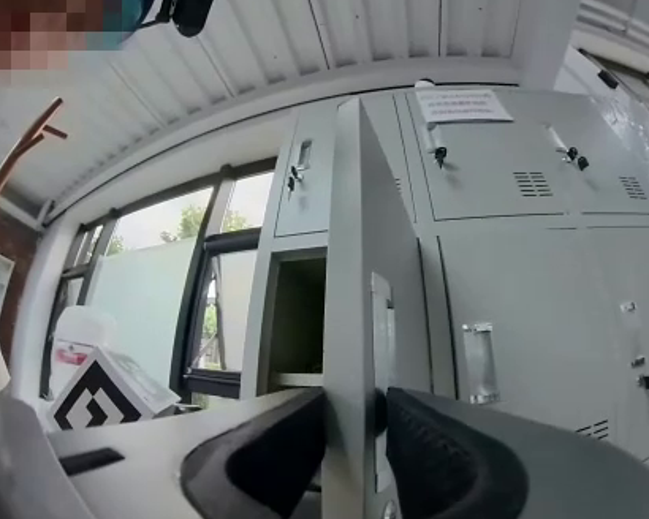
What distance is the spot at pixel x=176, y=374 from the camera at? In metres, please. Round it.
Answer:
approx. 1.15 metres
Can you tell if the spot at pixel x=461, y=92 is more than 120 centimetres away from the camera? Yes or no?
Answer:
no
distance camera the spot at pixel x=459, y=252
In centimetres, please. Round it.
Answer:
approx. 33 centimetres
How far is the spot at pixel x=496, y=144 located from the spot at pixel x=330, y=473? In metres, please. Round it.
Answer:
approx. 0.58 metres
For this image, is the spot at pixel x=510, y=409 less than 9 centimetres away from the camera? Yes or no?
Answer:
no
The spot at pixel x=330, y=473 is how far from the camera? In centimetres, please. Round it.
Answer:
approx. 9 centimetres
